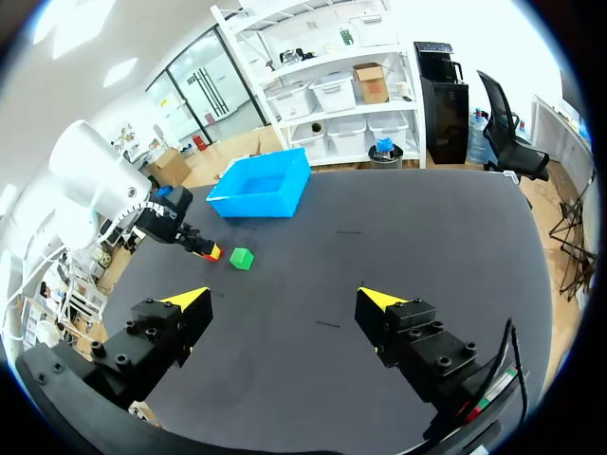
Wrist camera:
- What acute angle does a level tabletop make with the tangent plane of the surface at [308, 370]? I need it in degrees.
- about 0°
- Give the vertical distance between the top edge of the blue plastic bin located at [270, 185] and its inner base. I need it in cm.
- about 6.8 cm
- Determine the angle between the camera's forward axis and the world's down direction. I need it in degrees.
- about 45°
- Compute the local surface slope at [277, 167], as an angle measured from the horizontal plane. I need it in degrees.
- about 85°
